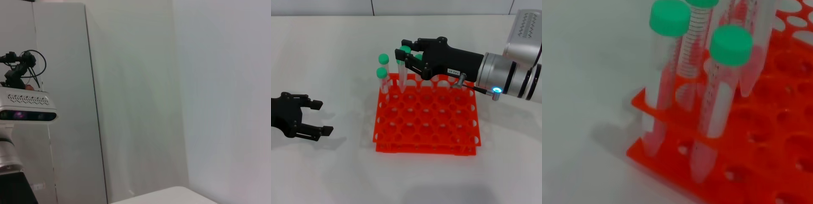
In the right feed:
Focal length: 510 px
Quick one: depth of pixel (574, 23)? 17.1 inches
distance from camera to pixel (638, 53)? 16.4 inches
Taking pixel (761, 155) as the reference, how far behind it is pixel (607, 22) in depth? 6.3 inches
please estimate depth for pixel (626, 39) 16.8 inches
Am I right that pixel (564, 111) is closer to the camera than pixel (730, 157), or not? no
